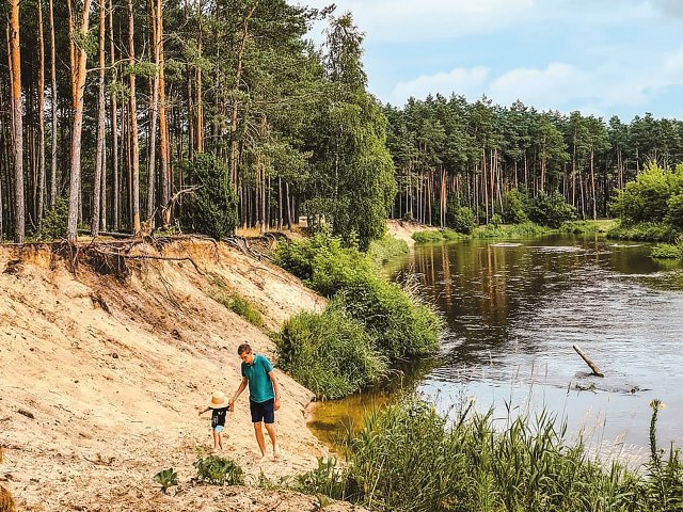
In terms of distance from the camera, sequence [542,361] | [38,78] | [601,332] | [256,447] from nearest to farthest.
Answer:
[256,447], [542,361], [601,332], [38,78]

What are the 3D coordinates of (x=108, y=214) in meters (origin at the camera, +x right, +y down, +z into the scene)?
(-20.12, -3.55, 55.89)

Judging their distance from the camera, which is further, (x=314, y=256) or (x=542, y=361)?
(x=314, y=256)

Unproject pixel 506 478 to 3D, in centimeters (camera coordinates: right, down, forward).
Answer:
(205, 277, 830)

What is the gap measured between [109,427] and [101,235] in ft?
48.9

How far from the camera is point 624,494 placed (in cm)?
778

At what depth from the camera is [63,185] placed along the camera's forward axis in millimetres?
45220

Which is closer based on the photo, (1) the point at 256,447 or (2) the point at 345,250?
(1) the point at 256,447

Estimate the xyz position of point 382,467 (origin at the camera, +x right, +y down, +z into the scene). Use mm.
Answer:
(506, 2625, 8180)

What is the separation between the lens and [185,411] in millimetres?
12083

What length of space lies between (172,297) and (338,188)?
24.0 metres

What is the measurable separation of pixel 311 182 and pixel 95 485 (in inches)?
1356

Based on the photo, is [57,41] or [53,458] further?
[57,41]

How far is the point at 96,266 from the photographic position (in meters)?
16.6

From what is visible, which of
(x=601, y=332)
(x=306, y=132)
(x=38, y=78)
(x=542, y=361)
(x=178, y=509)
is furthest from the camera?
(x=306, y=132)

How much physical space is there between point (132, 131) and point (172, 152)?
61.2ft

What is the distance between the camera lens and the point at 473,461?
8729 mm

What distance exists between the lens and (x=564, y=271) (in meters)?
42.3

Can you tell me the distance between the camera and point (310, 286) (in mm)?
25455

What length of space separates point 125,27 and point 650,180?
57933 mm

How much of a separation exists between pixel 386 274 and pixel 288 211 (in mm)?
12681

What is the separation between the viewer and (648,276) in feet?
126

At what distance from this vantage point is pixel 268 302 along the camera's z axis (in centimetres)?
2261
